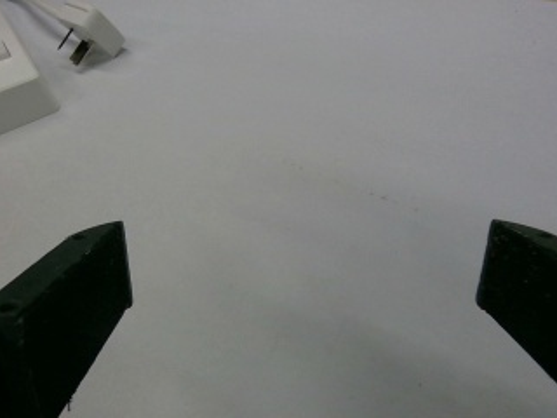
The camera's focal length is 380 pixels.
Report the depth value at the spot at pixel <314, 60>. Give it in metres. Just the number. 0.252
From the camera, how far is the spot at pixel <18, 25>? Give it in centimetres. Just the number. 31.8
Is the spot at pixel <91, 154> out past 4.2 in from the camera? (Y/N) Y
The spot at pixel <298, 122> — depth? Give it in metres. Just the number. 0.210
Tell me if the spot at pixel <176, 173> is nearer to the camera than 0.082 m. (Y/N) N
